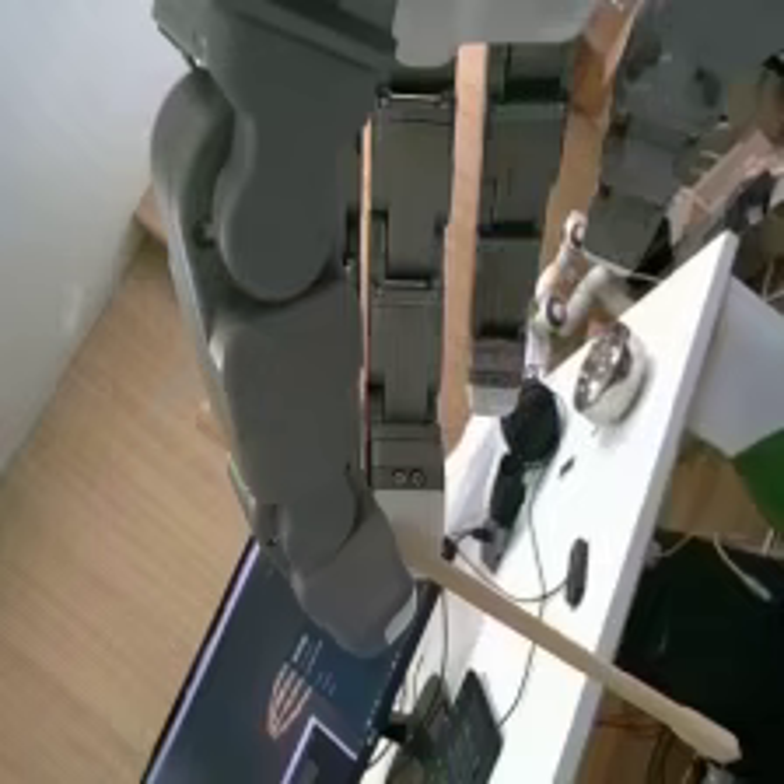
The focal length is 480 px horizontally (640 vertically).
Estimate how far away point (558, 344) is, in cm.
259.9
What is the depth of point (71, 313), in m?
2.39
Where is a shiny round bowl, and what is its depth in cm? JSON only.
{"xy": [610, 372], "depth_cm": 63.4}
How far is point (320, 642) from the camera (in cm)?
81.0
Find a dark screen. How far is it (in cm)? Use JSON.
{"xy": [246, 691], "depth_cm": 81.0}
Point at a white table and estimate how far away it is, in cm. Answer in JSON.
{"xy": [610, 498], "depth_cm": 57.8}
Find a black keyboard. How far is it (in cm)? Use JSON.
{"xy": [460, 736], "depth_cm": 65.1}
